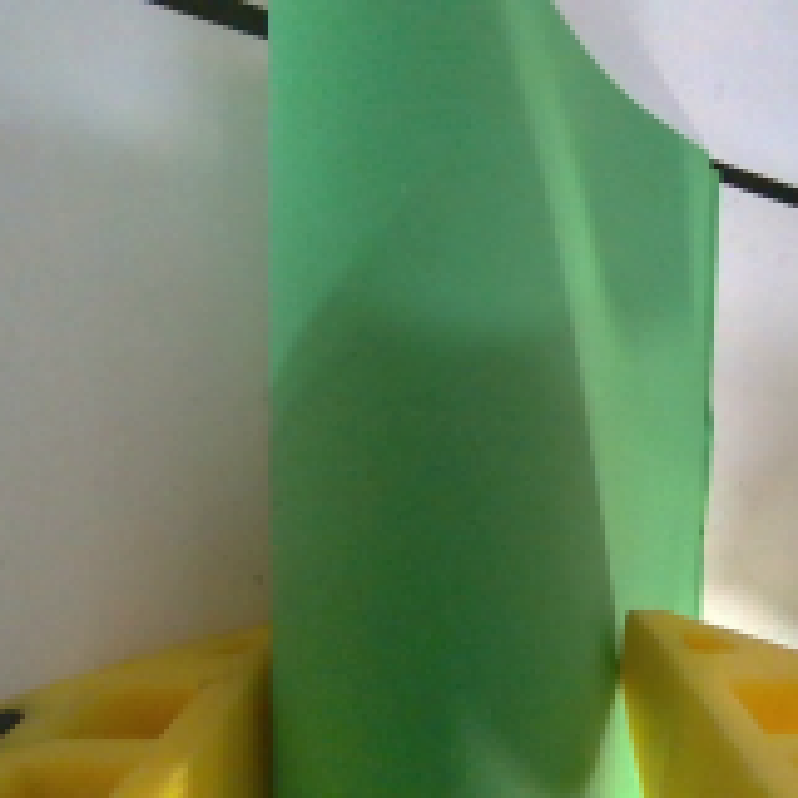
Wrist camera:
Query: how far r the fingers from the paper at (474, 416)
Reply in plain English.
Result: The gap from the gripper tips to the paper at (474, 416) is around 4.3 cm.
